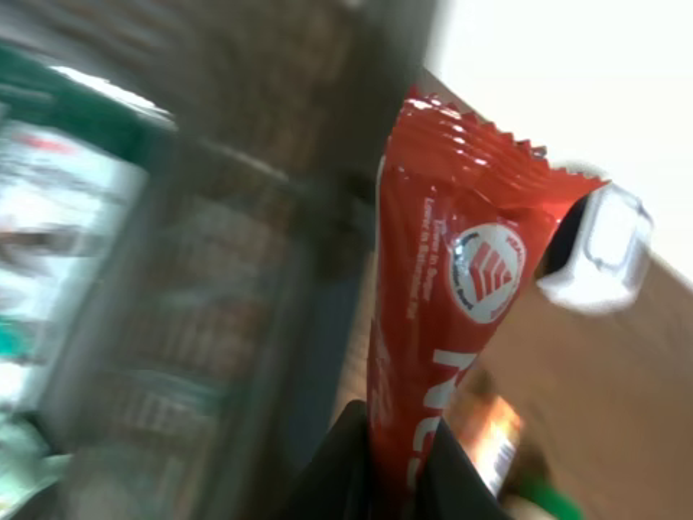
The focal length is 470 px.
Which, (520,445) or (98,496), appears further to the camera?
(520,445)

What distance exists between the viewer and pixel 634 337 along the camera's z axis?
579mm

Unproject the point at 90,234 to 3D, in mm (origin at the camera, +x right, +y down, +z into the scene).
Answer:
(-176, -17, 338)

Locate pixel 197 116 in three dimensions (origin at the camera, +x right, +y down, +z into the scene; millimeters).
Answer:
(-119, -115, 385)

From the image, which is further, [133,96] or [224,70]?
[224,70]

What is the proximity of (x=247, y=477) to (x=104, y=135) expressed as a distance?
0.893 feet

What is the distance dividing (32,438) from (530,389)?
1.426 ft

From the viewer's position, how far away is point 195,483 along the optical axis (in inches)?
13.49

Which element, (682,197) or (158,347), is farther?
(682,197)

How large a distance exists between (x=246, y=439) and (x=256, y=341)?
0.242 ft

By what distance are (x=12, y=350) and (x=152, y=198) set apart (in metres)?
0.132

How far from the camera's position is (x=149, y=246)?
35.5 cm

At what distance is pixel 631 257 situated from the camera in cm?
48.0

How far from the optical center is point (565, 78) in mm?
416

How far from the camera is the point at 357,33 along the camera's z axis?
18.26 inches

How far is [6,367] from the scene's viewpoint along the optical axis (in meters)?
0.306

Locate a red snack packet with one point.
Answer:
(446, 302)

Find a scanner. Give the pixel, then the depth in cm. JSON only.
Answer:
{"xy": [598, 253], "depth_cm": 46.5}

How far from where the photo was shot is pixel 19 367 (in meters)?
0.309
